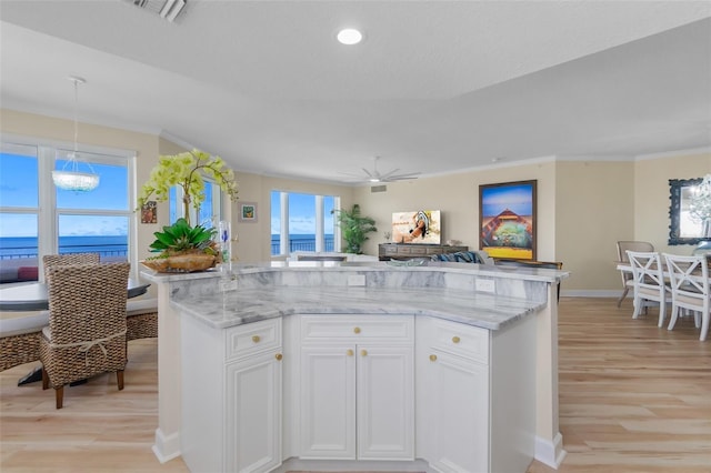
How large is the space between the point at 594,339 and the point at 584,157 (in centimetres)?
369

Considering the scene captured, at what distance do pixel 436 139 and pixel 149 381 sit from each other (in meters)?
4.49

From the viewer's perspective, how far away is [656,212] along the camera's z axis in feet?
19.6

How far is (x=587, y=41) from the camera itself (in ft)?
5.61

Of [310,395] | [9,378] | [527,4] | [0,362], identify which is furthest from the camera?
[9,378]

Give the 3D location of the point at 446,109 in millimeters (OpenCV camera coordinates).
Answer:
(999, -1403, 3789)

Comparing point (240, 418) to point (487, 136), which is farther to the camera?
point (487, 136)

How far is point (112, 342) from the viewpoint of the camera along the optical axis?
8.64ft

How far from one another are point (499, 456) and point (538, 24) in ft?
6.60

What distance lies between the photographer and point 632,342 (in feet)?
12.4

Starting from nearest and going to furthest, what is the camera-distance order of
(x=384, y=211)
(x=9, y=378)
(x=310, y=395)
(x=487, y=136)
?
(x=310, y=395), (x=9, y=378), (x=487, y=136), (x=384, y=211)

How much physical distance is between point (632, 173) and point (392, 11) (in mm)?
6713

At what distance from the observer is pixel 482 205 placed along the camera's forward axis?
711cm

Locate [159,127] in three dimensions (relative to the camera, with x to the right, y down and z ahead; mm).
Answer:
(-2540, -1417, 4449)

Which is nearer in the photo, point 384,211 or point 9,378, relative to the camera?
point 9,378

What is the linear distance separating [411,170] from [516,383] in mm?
6162

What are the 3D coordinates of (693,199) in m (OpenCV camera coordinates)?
(5.08, -0.56, 5.16)

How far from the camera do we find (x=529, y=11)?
4.91 feet

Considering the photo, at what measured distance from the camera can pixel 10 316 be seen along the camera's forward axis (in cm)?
371

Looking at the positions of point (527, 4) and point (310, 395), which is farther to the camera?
point (310, 395)

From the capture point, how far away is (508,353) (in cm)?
166

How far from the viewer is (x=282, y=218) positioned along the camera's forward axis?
858 centimetres

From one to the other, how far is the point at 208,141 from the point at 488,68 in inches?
174
